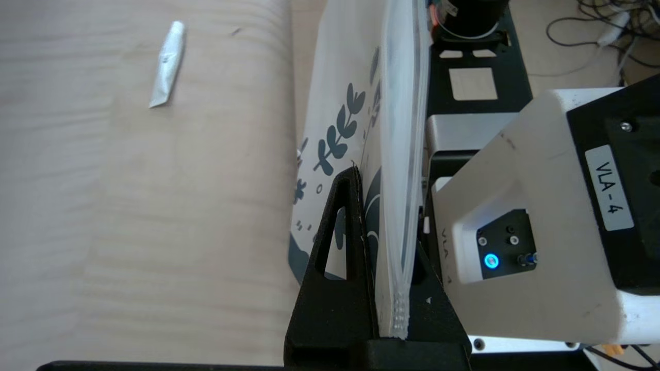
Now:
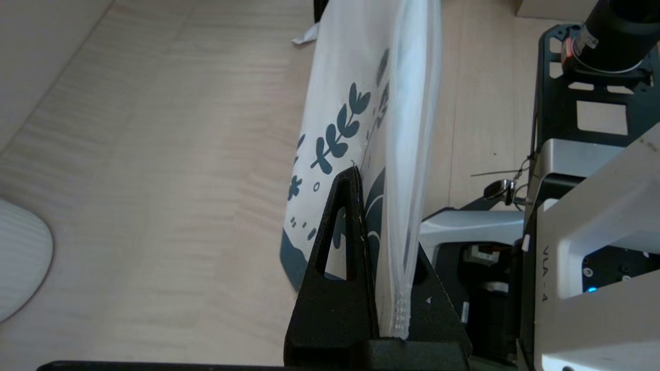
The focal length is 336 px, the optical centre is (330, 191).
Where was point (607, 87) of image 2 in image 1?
[473, 52]
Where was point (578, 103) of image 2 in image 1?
[451, 71]
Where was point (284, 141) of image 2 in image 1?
[122, 212]
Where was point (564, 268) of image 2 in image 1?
[460, 250]
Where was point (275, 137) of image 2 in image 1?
[109, 210]
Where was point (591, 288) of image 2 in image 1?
[487, 256]
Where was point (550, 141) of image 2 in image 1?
[433, 118]
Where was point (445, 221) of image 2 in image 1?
hidden
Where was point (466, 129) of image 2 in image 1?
hidden
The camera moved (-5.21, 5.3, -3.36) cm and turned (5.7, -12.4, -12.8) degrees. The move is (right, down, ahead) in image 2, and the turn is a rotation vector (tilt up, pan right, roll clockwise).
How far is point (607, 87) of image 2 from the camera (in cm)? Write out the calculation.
Same point in image 1: (473, 52)
Lens distortion: small
With the camera's turn undone = (473, 52) rotated by (-5.7, 12.4, 12.8) degrees = (590, 120)
Shift in y = 120 - 87 = 33 px
Pixels from centre = 120 - 191 = -71 px
Depth = (focal length × move down - pixels from centre × move ahead) / shift = (336 × 5.3 - (-71) × (-3.36)) / 33 = (1780.8 - 238.56) / 33 = 1542.24 / 33 = 46.7 cm
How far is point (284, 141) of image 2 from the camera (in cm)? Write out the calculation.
Same point in image 1: (122, 212)
Lens distortion: small
With the camera's turn undone = (122, 212) rotated by (-5.7, 12.4, 12.8) degrees = (208, 207)
Shift in x = 208 - 284 = -76 px
Pixels from centre = 208 - 330 = -122 px
Depth = (focal length × move right - pixels from centre × move ahead) / shift = (336 × (-5.21) - (-122) × (-3.36)) / (-76) = (-1750.56 - 409.92) / (-76) = -2160.48 / (-76) = 28.4 cm
